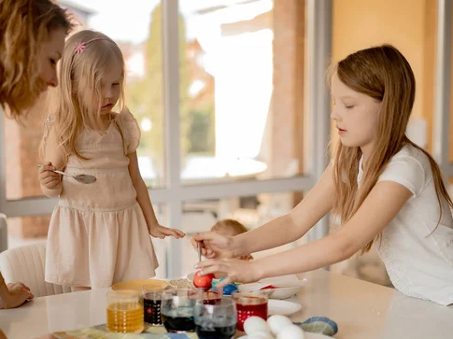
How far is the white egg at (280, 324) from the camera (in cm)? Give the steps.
Edge pixels: (271, 332), (289, 319)
True span ≈ 4.5 cm
Apparent span = sqrt((289 - 271)^2 + (332 - 319)^2) = 22 px
Focal length ≈ 700 px
Distance from the camera = focal length * true span / apparent span = 700 * 4.5 / 22 = 143.2 cm
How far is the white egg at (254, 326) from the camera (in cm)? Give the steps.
Edge pixels: (243, 326), (268, 326)
True span ≈ 5.2 cm
Apparent span = 268 - 243 = 25 px
Distance from the camera = focal length * true span / apparent span = 700 * 5.2 / 25 = 145.6 cm
